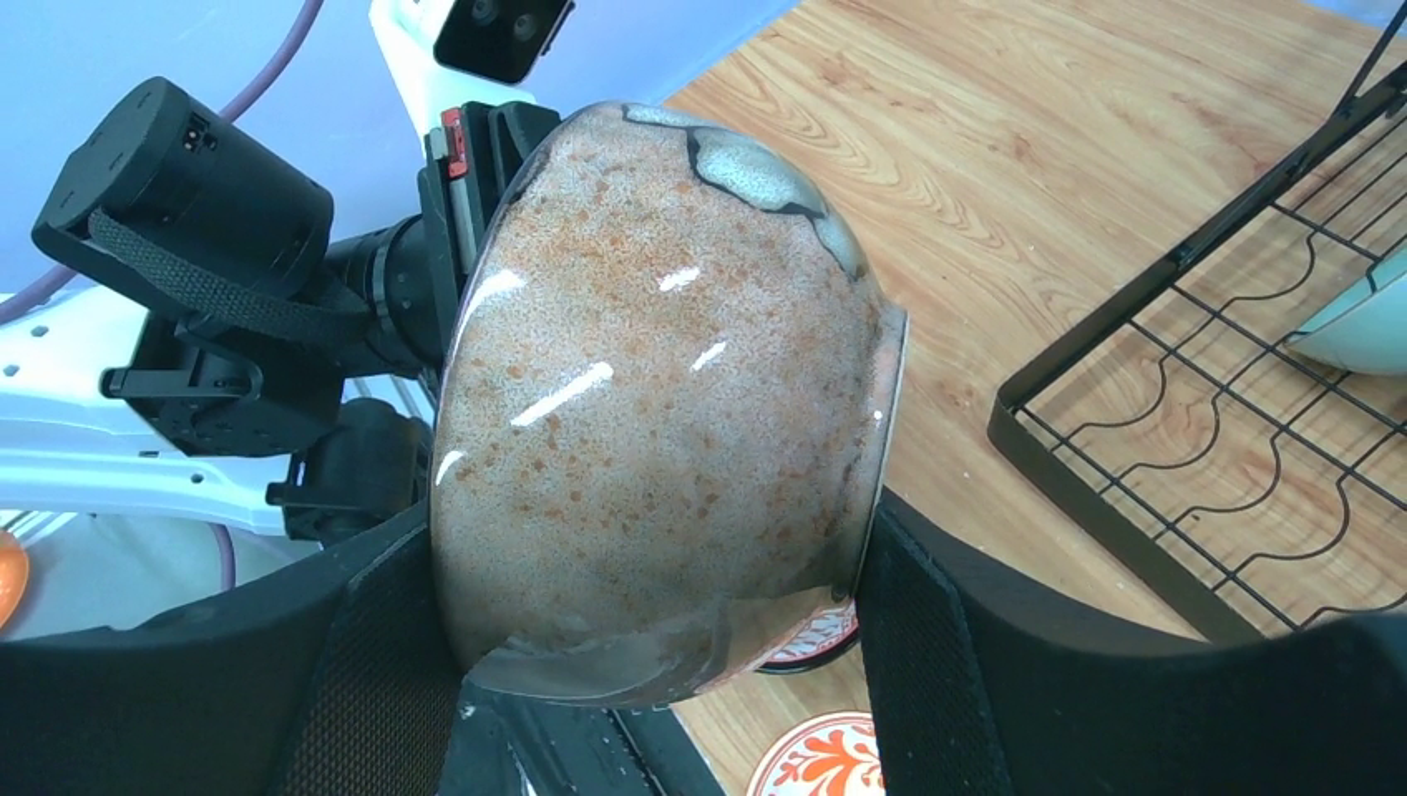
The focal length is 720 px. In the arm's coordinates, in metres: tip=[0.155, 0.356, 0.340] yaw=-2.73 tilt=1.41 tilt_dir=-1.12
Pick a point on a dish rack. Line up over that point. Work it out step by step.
Dish rack: at (1213, 448)
Spot straight below the gripper: (668, 487)
Offset right in the picture ~ 0.240 m
Offset up in the picture ~ 0.129 m
Picture right, in the arm's axes = (cos(yaw), sin(yaw)) = (cos(-2.73), sin(-2.73)) = (-0.916, -0.400)
Picture up, in the arm's axes = (-sin(yaw), cos(yaw)) = (0.400, -0.916)
Move = offset right * picture right + offset up * picture up = 0.240 * (-0.916, -0.400) + 0.129 * (0.400, -0.916) = (-0.168, -0.214) m
New position = tip + move = (0.155, 0.356) + (-0.168, -0.214) = (-0.013, 0.142) m
Distance to move = sqrt((-0.168)**2 + (-0.214)**2) = 0.272 m
Already lined up (within 0.02 m)? 0.272 >= 0.02, so no
